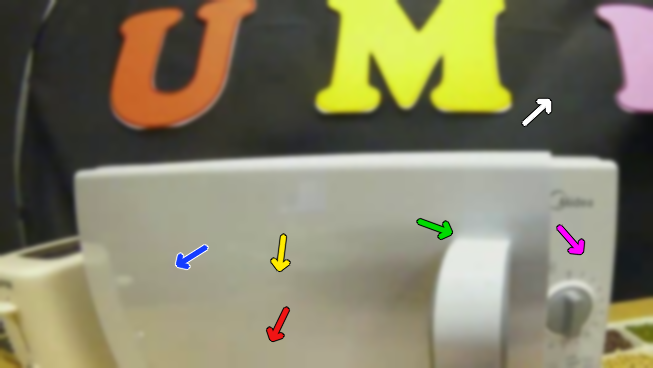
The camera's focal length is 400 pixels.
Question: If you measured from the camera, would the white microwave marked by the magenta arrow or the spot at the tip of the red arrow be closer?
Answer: the spot at the tip of the red arrow

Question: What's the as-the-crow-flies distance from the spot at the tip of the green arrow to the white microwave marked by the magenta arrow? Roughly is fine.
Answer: 149 millimeters

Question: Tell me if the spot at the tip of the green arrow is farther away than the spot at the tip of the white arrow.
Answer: no

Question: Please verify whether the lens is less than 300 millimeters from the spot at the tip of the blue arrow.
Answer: yes

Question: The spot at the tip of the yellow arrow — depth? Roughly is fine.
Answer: 161 millimeters

